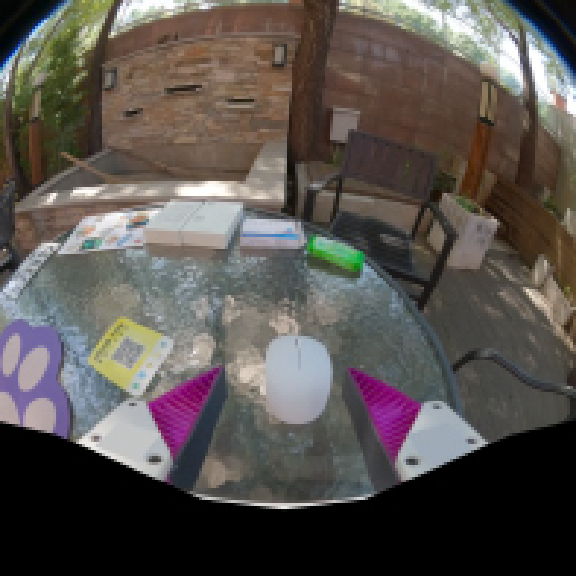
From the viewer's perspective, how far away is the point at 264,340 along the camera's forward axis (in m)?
0.28

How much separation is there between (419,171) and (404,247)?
40.8 cm

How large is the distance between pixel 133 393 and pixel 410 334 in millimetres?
334

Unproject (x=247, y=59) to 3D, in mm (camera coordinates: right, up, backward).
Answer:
(-443, 2509, -1924)

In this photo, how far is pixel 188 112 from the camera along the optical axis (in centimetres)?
232.7

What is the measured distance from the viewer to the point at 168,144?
257.2 cm

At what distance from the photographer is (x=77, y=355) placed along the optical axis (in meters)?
0.22

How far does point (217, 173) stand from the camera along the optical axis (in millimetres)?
2730

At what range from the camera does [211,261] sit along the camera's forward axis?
374 mm

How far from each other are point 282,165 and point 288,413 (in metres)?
1.85

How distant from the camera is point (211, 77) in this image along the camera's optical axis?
2047 mm

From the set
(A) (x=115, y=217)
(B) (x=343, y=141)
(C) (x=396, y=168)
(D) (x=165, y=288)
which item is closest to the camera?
(D) (x=165, y=288)

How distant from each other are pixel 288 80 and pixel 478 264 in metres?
2.73

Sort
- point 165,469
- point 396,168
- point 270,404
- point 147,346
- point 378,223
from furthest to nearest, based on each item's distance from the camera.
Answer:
point 378,223 → point 396,168 → point 147,346 → point 270,404 → point 165,469

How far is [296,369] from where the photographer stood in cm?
19.8

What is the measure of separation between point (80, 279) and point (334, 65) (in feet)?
10.80

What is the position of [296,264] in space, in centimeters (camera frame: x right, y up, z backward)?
(1.4, 3.6, -39.0)

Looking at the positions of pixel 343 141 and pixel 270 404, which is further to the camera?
pixel 343 141

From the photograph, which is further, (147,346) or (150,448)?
(147,346)

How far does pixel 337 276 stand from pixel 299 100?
2726 mm

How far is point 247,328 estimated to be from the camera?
29.0cm

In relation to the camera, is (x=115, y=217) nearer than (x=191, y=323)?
No

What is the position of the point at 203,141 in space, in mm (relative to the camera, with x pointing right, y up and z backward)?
(-1017, 1747, -2589)
